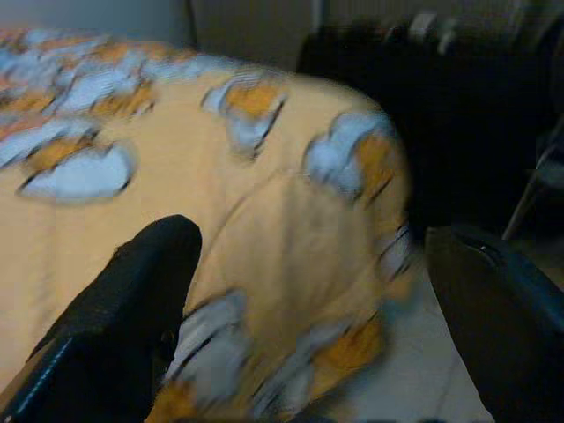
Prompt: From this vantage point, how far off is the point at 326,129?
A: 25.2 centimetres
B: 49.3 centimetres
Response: B

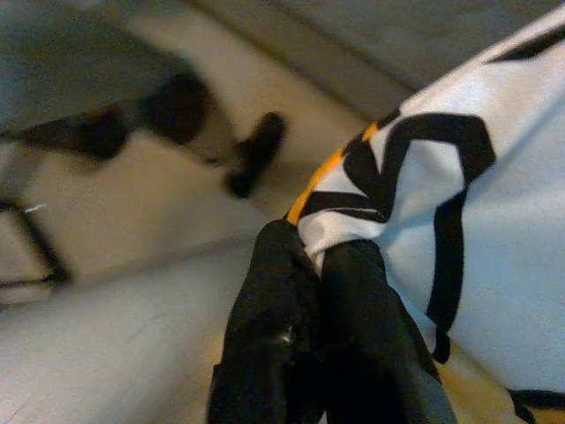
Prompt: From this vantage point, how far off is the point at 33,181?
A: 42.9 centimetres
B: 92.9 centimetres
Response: B

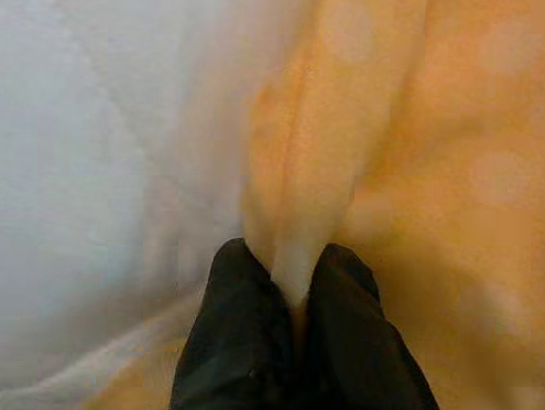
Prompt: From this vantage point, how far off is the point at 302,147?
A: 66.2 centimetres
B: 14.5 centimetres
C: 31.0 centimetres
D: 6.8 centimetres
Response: D

